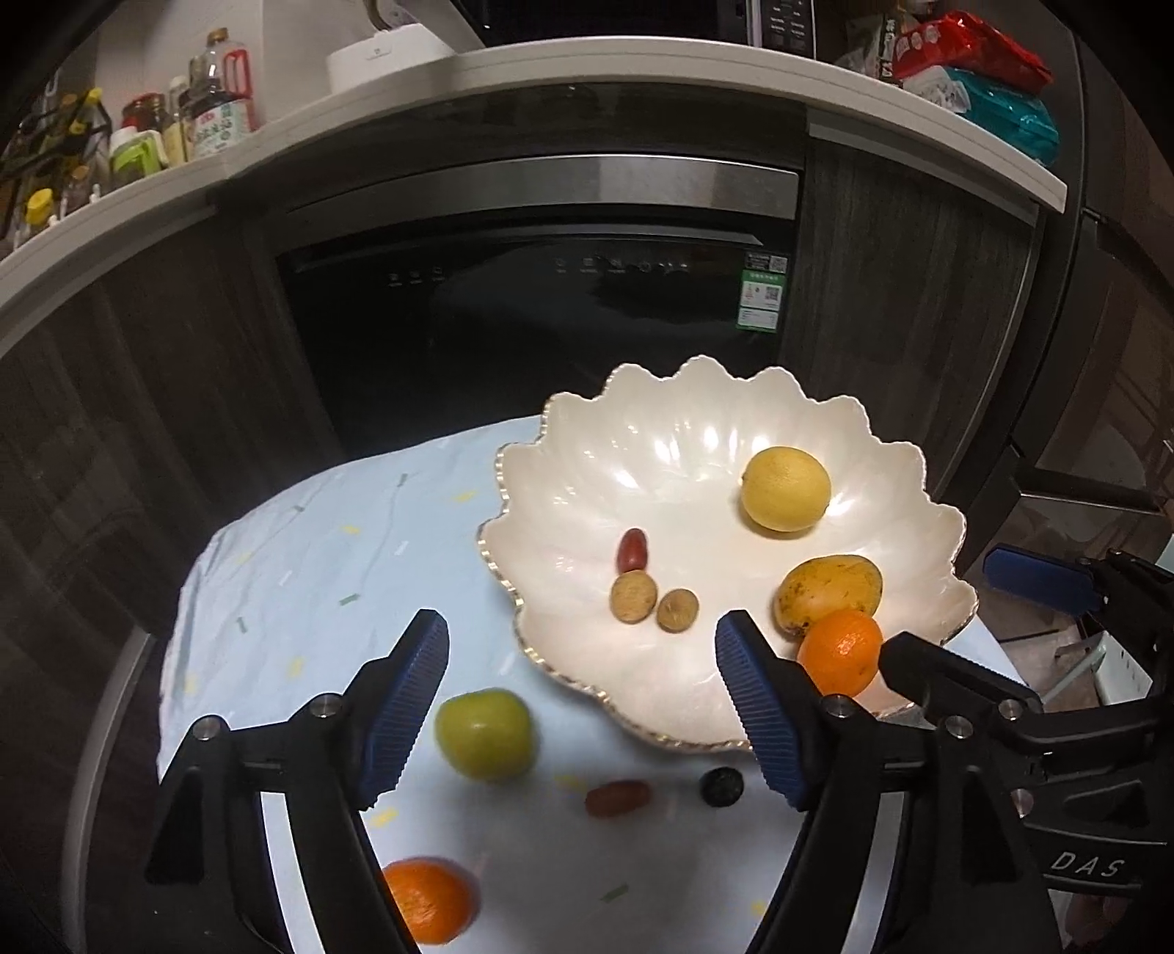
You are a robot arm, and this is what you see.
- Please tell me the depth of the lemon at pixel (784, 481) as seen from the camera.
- About 256 mm
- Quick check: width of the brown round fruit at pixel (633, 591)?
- About 25 mm
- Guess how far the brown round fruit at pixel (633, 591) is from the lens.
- About 237 mm
